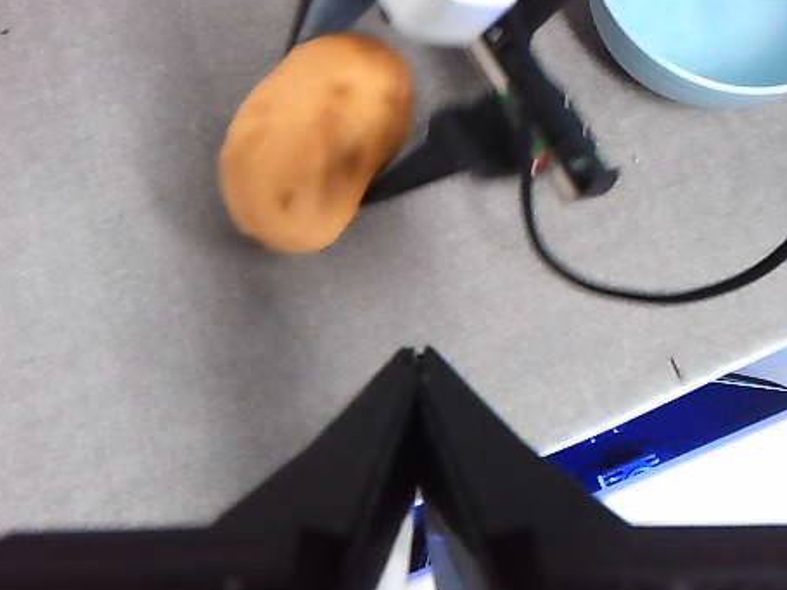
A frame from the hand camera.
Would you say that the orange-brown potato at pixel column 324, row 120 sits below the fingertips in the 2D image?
No.

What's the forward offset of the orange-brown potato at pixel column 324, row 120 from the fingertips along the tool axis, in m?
That'd be 0.172m.

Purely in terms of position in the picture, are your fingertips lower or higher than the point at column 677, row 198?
In the picture, the fingertips appear lower than the point at column 677, row 198.

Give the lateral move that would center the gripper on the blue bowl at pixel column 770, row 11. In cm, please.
16.2cm right.

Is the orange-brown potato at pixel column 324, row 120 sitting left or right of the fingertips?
Left, I think.

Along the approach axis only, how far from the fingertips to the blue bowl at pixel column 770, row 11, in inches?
10.6in along the approach axis.

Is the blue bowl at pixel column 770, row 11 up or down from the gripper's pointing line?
It's up in the gripper's frame.

